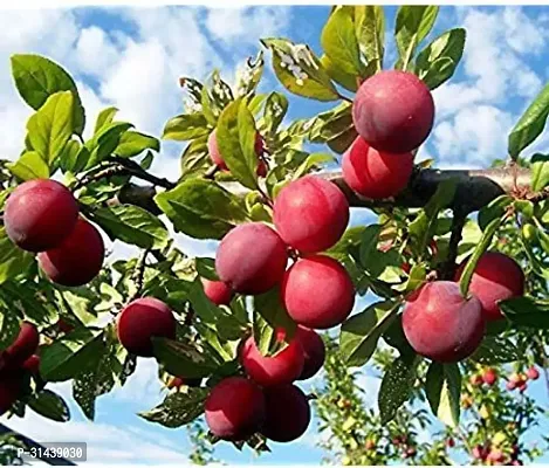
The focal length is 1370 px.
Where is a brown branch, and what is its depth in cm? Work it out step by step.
Pixel: (410, 197)
Endpoints: (118, 197), (529, 183)
Apparent span = √((529 - 118)² + (197 - 183)²) = 411 px
True span ≈ 23.1 cm
Distance = focal length × true span / apparent span = 1370 × 23.1 / 411 = 77.0 cm
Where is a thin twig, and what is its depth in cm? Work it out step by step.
Pixel: (453, 245)
Endpoints: (446, 279), (460, 212)
Apparent span = √((460 - 446)² + (279 - 212)²) = 68 px
True span ≈ 3.8 cm
Distance = focal length × true span / apparent span = 1370 × 3.8 / 68 = 76.6 cm
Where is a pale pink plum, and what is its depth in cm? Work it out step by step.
Pixel: (443, 322)
Endpoints: (410, 296), (475, 349)
Apparent span = √((475 - 410)² + (349 - 296)²) = 84 px
True span ≈ 4.5 cm
Distance = focal length × true span / apparent span = 1370 × 4.5 / 84 = 73.4 cm
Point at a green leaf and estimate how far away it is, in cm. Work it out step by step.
Pixel: (201, 202)
Endpoints: (156, 197), (245, 208)
Apparent span = √((245 - 156)² + (208 - 197)²) = 90 px
True span ≈ 5.0 cm
Distance = focal length × true span / apparent span = 1370 × 5.0 / 90 = 76.1 cm
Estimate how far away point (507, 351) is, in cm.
82.6
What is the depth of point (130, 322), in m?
0.857
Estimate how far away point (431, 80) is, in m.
0.765
